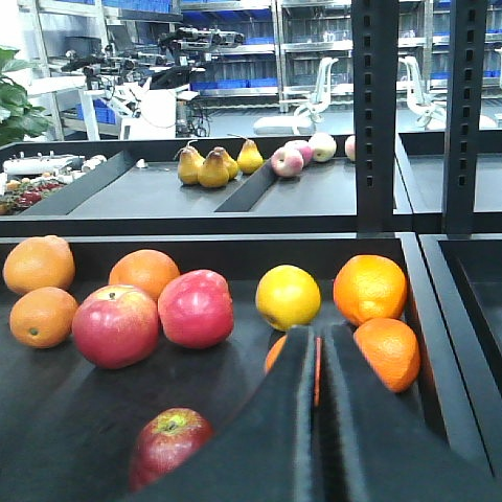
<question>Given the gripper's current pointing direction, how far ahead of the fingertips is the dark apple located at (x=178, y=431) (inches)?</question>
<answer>Roughly 8.5 in ahead of the tips.</answer>
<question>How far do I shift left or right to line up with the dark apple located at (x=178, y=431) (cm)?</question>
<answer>From here, 10.4 cm to the left.</answer>
